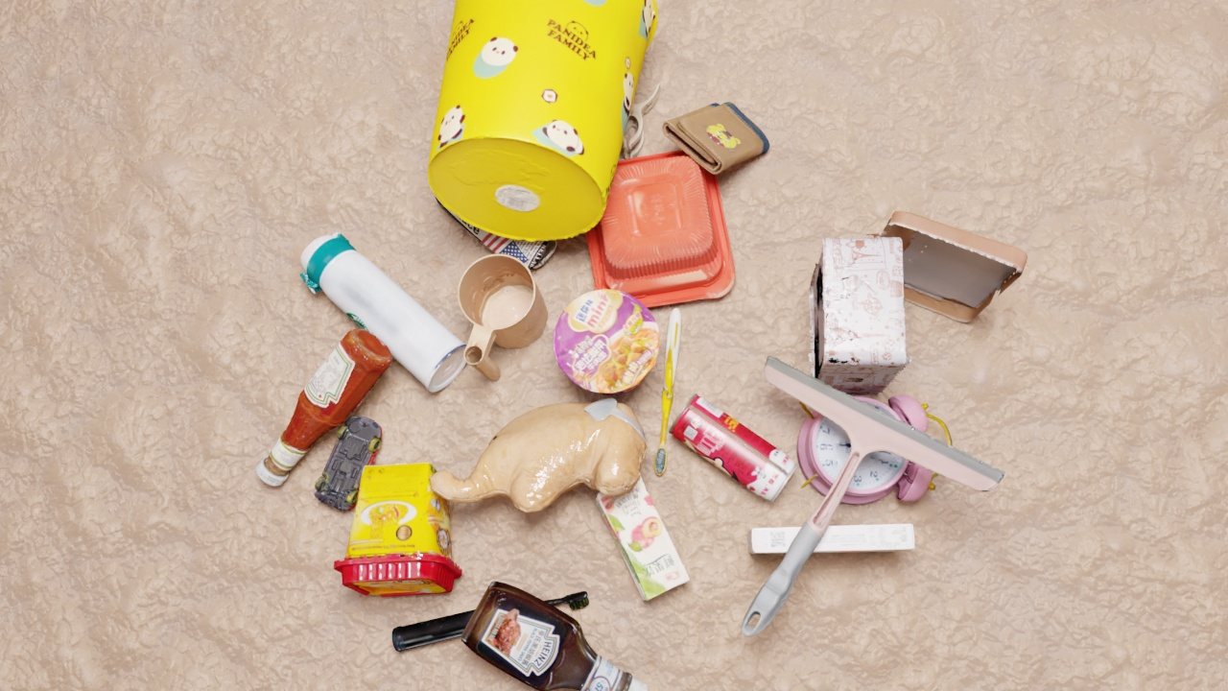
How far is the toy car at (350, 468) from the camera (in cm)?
98.9
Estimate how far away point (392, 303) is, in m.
0.972
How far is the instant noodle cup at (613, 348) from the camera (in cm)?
95.7
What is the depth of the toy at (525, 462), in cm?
93.0
